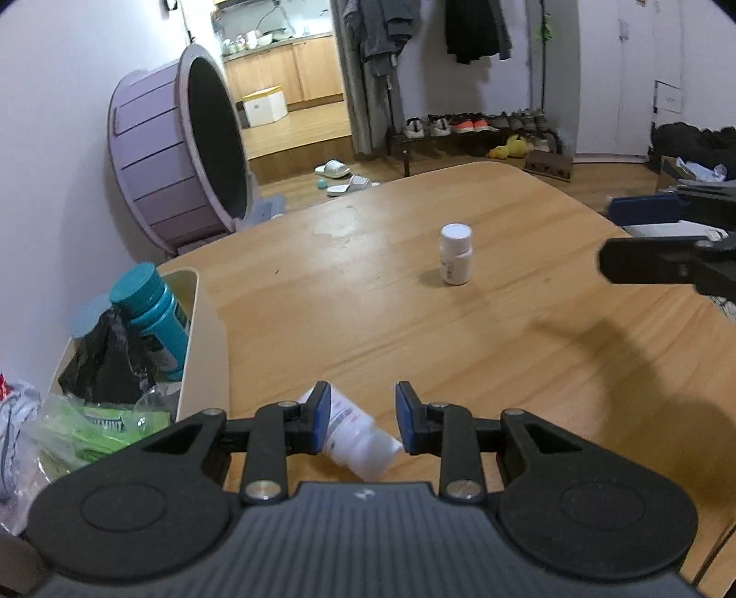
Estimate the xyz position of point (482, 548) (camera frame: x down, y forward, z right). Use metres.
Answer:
(0.036, 0.041, 0.018)

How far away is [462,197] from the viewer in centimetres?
40.7

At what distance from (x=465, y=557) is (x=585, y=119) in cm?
224.2

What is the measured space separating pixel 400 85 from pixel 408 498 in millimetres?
2125

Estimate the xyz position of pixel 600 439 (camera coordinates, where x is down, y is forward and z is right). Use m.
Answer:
(0.082, 0.167, 0.149)

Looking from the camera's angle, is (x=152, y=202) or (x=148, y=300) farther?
(x=152, y=202)

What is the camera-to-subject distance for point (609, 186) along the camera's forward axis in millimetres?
1481

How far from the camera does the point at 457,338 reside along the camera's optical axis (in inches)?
9.74

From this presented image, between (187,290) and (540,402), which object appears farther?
(187,290)

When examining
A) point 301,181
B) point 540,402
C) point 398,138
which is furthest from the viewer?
point 301,181

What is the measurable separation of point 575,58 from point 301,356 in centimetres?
213.6

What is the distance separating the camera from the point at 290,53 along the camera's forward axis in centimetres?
258.6

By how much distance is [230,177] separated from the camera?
1.517m

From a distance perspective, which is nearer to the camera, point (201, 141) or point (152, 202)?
point (152, 202)

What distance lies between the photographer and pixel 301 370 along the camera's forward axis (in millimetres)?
248

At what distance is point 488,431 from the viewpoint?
0.096 metres

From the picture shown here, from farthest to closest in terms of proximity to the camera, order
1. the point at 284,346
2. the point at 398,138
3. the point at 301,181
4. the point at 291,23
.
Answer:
the point at 291,23, the point at 301,181, the point at 398,138, the point at 284,346

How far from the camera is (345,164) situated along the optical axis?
196.1 cm

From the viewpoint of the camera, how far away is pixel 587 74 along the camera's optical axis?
1273 mm

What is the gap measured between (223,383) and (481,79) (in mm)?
2253

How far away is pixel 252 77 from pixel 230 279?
133.75 inches

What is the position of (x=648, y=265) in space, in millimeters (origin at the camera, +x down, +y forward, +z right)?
(-17, 96, 108)

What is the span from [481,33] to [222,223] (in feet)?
4.923
